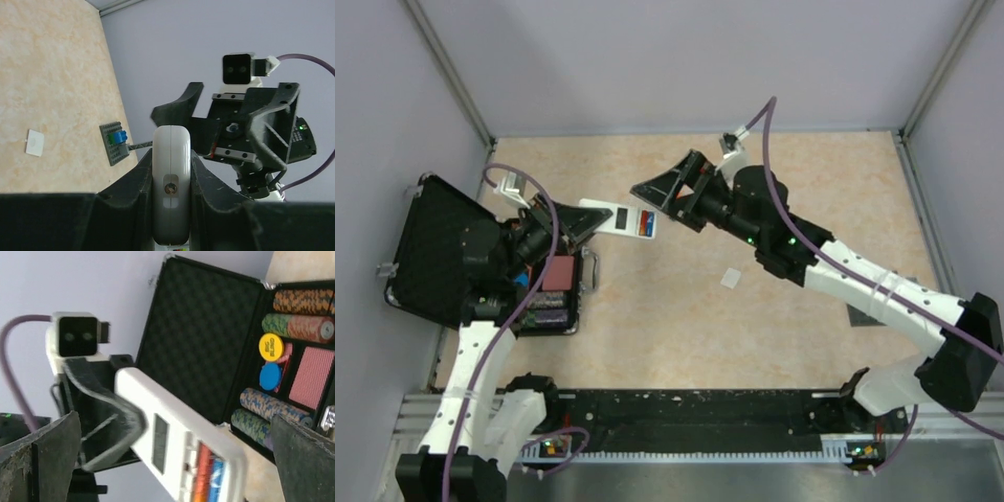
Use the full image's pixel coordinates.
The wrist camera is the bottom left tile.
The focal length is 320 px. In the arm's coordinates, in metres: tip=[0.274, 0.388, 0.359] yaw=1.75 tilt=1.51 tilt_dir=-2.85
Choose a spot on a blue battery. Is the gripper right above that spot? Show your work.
Blue battery: pixel (216, 492)
Going straight down, the gripper lands at: (213, 428)
Gap right in the image ~ -0.011 m
Gap up in the image ~ -0.027 m
Image right, in the arm's axes = (cos(yaw), sin(yaw)) = (cos(1.75), sin(1.75)) = (-0.178, 0.984)
Image up, in the arm's axes = (-sin(yaw), cos(yaw)) = (-0.984, -0.178)
Move = gap right * image right + gap up * image up = -0.011 * (-0.178, 0.984) + (-0.027) * (-0.984, -0.178) = (0.029, -0.006) m
Target = tip + move = (0.274, 0.388) + (0.029, -0.006) = (0.303, 0.382) m
Length of the move = sqrt(0.029**2 + (-0.006)**2) = 0.030 m
Lined up (within 0.02 m)? 0.030 >= 0.02, so no
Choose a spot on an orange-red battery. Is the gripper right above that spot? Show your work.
Orange-red battery: pixel (203, 478)
Going straight down, the gripper lands at: (213, 428)
Gap right in the image ~ -0.018 m
Gap up in the image ~ -0.020 m
Image right, in the arm's axes = (cos(yaw), sin(yaw)) = (cos(1.75), sin(1.75)) = (-0.178, 0.984)
Image up, in the arm's axes = (-sin(yaw), cos(yaw)) = (-0.984, -0.178)
Move = gap right * image right + gap up * image up = -0.018 * (-0.178, 0.984) + (-0.020) * (-0.984, -0.178) = (0.023, -0.014) m
Target = tip + move = (0.274, 0.388) + (0.023, -0.014) = (0.297, 0.374) m
Length of the move = sqrt(0.023**2 + (-0.014)**2) = 0.027 m
Lined up (within 0.02 m)? 0.027 >= 0.02, so no
